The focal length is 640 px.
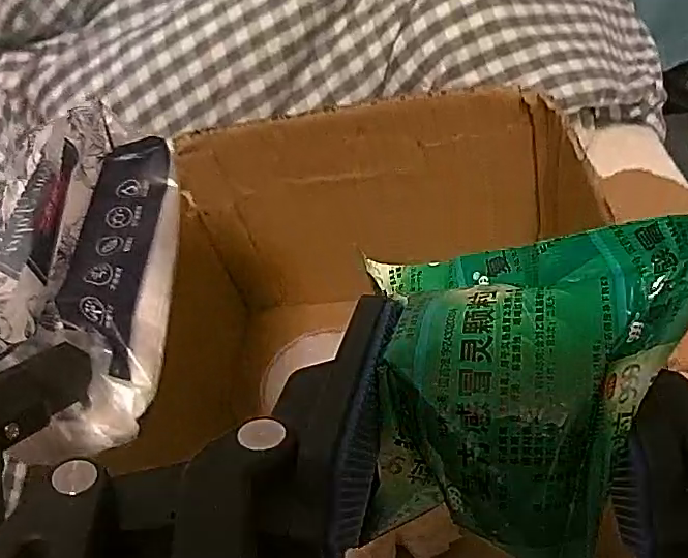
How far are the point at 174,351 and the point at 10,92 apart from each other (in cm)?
26.8

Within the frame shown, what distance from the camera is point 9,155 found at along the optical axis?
0.51 m

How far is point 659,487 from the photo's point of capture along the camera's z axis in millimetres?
73

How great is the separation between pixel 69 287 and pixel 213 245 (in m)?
0.22

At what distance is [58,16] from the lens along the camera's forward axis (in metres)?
0.45

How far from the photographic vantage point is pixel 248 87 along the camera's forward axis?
1.439ft

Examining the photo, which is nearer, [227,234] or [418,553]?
[418,553]

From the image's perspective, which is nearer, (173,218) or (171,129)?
(173,218)

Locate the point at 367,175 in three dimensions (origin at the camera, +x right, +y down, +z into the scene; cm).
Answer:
(1.4, -6.1, 37.1)

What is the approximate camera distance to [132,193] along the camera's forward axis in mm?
228

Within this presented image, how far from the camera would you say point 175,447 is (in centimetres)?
33.4

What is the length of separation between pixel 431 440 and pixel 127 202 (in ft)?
0.53

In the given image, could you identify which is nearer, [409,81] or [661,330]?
[661,330]

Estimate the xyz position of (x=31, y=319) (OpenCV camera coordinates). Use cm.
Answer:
(-9.6, 1.6, 17.9)

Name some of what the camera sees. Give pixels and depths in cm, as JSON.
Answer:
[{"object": "green medicine sachet bag", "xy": [550, 367], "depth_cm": 9.4}]

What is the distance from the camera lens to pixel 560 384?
93mm

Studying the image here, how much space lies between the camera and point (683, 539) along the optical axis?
0.07m

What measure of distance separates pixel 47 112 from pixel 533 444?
1.558 ft
